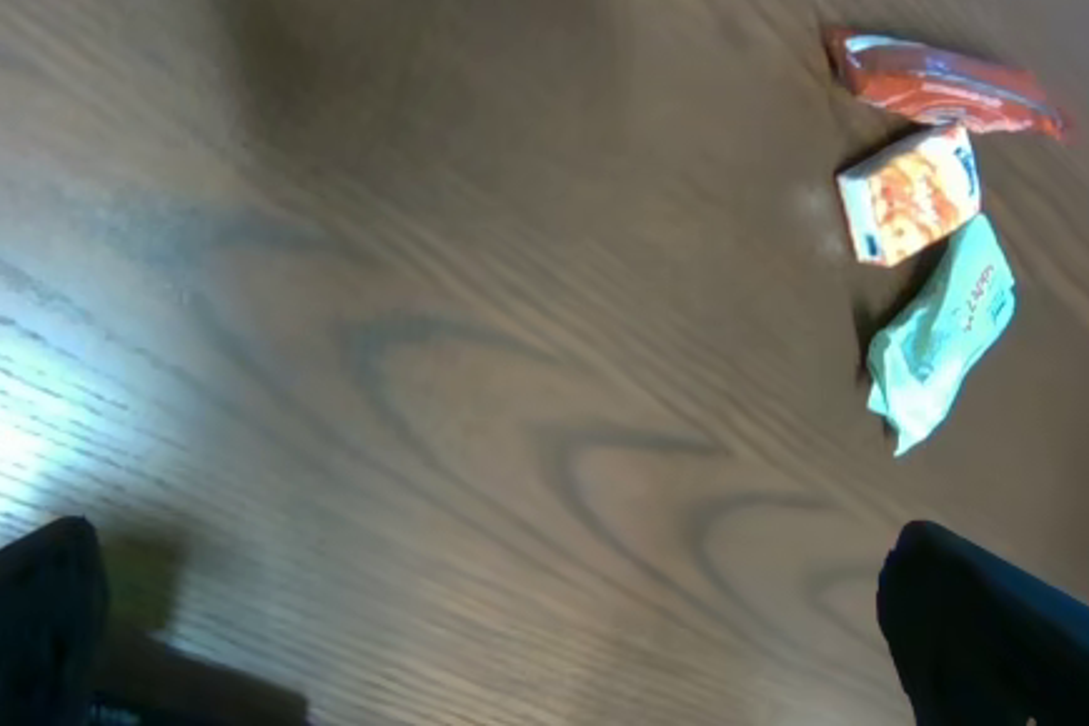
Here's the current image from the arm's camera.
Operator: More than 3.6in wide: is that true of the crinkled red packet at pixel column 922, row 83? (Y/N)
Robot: N
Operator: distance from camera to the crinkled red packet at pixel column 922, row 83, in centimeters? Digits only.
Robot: 41.3
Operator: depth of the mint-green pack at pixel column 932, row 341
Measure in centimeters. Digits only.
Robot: 45.3
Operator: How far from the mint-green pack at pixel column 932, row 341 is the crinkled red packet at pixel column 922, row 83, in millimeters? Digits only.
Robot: 143
